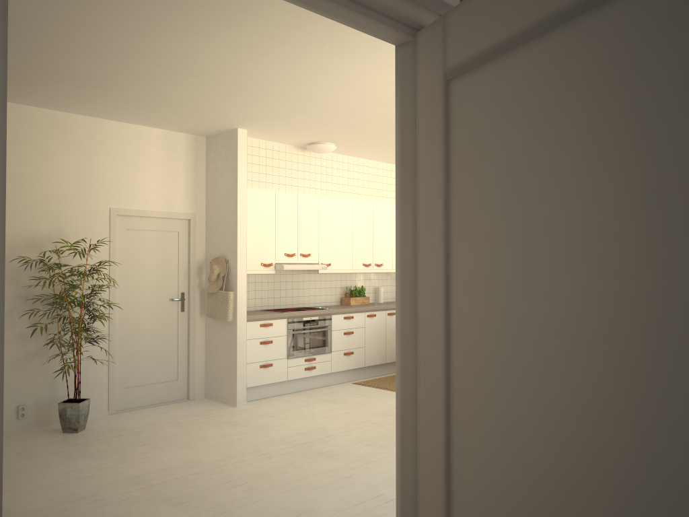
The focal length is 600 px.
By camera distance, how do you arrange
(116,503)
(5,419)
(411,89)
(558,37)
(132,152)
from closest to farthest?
(558,37)
(411,89)
(116,503)
(5,419)
(132,152)

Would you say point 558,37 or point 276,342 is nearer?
point 558,37

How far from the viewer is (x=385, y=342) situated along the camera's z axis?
312 inches

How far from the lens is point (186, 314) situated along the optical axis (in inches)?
255

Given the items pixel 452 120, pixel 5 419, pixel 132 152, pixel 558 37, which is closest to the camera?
pixel 558 37

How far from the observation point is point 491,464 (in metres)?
1.07

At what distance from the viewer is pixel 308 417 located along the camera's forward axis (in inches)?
227

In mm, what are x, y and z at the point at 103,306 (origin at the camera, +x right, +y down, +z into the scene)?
(-2127, 463, 5262)

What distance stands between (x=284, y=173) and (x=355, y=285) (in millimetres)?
2090

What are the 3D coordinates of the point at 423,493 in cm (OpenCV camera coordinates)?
(17, 51, 126)

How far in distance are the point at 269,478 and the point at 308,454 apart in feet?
1.90

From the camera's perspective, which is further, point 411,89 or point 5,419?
point 5,419

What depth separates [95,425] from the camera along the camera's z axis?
17.9 ft

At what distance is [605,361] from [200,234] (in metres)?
6.10

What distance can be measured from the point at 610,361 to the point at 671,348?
0.32 ft

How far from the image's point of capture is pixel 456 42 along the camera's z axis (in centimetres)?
117

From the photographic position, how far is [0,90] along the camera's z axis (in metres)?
0.74

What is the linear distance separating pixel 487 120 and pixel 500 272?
0.28m

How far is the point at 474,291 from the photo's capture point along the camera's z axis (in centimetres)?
112

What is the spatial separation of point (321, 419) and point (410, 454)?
4494 millimetres

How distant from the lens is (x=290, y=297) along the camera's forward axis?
7.50m

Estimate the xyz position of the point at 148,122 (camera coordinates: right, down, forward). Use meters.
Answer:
(-1.96, -1.32, 5.97)

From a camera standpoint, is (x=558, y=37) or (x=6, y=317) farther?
(x=6, y=317)
